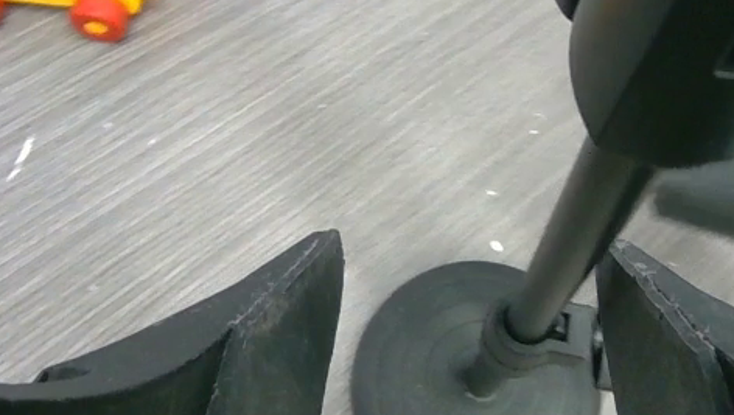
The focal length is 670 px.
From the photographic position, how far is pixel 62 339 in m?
0.328

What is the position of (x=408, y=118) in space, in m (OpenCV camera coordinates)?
(0.023, -0.048, 0.364)

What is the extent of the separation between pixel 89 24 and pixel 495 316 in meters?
0.289

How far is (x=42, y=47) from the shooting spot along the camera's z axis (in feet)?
1.254

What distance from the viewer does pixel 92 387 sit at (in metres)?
0.070

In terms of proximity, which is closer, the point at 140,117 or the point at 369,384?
the point at 369,384

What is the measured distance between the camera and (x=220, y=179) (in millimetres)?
353

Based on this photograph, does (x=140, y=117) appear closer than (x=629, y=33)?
No

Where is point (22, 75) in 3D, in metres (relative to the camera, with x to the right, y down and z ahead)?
(-0.176, -0.069, 0.376)

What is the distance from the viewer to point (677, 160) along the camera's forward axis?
6.1 cm

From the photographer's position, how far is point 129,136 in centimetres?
36.3

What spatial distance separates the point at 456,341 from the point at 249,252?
10.9 centimetres

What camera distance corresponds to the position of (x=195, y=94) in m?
0.371

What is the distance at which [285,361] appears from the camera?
0.111m

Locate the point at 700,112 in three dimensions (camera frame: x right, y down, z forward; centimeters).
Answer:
(2.9, -0.8, 5.4)

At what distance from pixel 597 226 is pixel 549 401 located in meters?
0.218

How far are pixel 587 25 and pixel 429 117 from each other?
0.994ft

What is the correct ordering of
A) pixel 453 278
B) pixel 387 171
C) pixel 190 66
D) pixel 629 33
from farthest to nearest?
pixel 190 66, pixel 387 171, pixel 453 278, pixel 629 33

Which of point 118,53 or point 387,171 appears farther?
point 118,53

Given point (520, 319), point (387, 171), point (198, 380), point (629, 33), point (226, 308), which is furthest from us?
point (387, 171)

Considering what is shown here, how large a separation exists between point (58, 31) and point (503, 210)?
25.7 cm

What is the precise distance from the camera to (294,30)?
38.5 cm

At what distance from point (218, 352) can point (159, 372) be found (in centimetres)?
1.0
